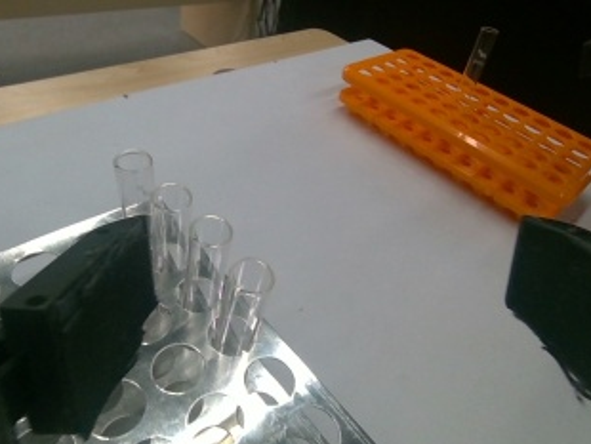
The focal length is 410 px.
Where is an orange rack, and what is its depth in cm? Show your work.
Pixel: (527, 162)
Edge pixels: (348, 67), (579, 192)
Apparent size = √((579 − 348)² + (192 − 67)²) = 263 px
Physical size ≈ 23.6 cm
Depth = focal length × physical size ÷ apparent size = 410 × 23.6 ÷ 263 = 36.8 cm
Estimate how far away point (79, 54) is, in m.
1.744
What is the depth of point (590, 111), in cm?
87.1
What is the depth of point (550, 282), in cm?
8.4
